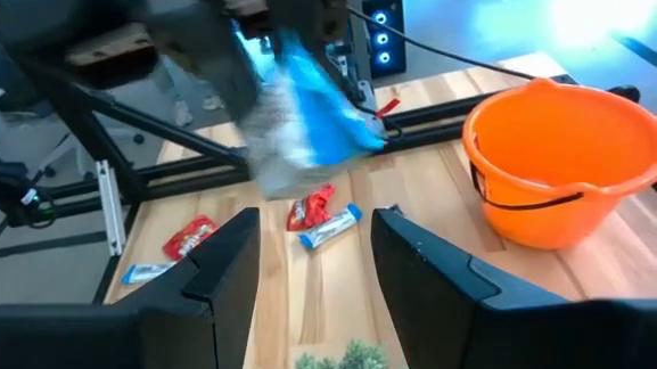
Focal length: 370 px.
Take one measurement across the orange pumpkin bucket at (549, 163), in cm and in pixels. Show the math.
Real size ≈ 18.1 cm
Edges: (559, 83), (559, 248)
Apparent size = 248 - 83 = 165 px
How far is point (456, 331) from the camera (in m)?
0.064
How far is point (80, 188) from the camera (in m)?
0.712
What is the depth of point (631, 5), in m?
2.166
